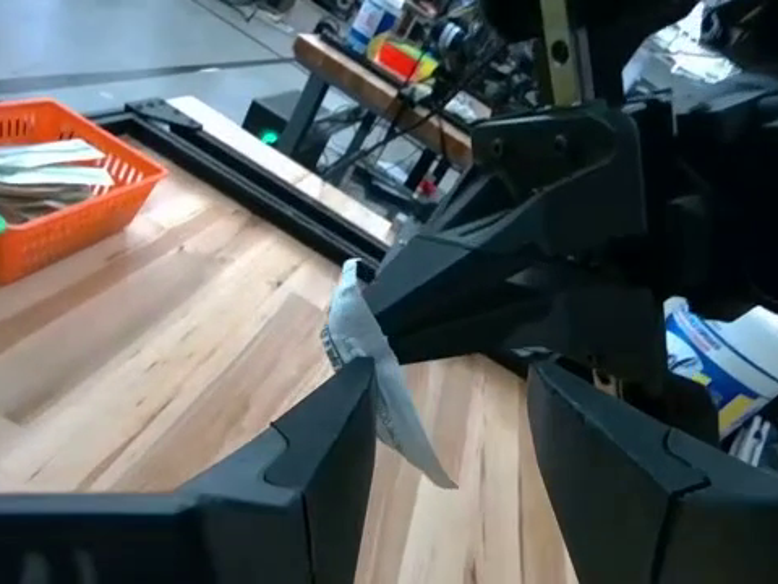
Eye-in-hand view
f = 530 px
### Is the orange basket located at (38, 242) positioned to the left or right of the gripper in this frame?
Left.

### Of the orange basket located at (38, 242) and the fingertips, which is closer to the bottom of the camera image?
The fingertips.

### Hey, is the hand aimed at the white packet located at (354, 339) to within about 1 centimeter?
No.

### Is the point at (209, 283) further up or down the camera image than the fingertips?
Up.

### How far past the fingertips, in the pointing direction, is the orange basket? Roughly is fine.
22 centimeters.

